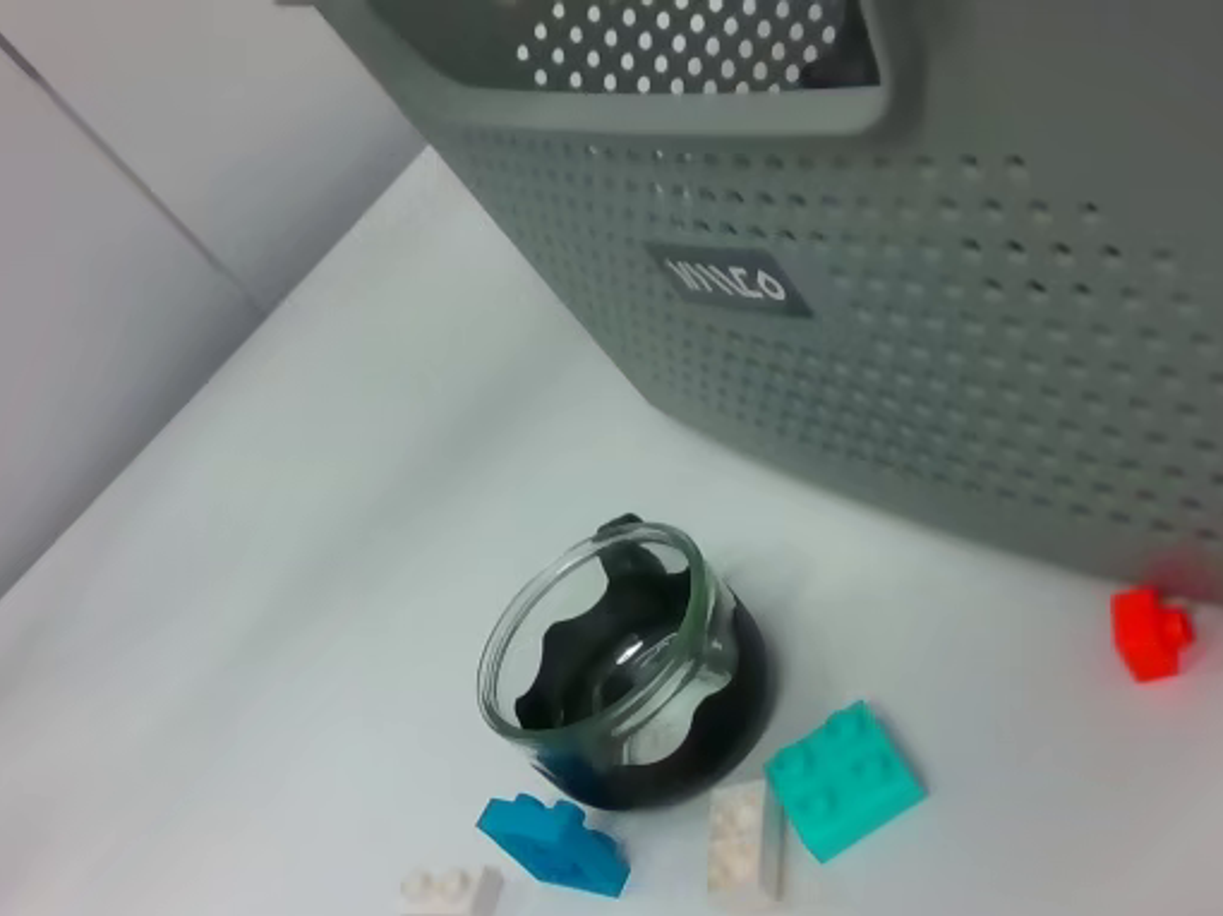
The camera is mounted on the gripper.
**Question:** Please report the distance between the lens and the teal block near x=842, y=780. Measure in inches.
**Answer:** It's roughly 14.4 inches from the lens.

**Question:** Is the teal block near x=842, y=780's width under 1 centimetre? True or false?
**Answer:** False.

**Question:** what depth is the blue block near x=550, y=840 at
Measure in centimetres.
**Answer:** The blue block near x=550, y=840 sits about 39.0 centimetres away.

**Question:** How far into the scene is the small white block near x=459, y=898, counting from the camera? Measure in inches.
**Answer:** That's 17.0 inches.

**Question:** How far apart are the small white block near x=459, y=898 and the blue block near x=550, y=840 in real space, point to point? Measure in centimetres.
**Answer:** I get 5.6 centimetres.

